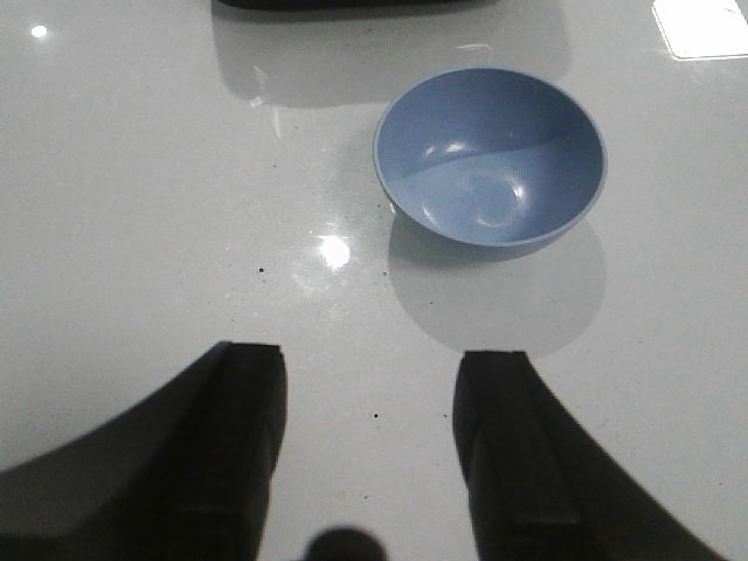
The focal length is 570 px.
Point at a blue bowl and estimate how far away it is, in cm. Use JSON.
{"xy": [489, 157], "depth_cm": 40.1}
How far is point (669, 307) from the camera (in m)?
0.345
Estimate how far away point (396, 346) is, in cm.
33.8
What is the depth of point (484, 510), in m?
0.085
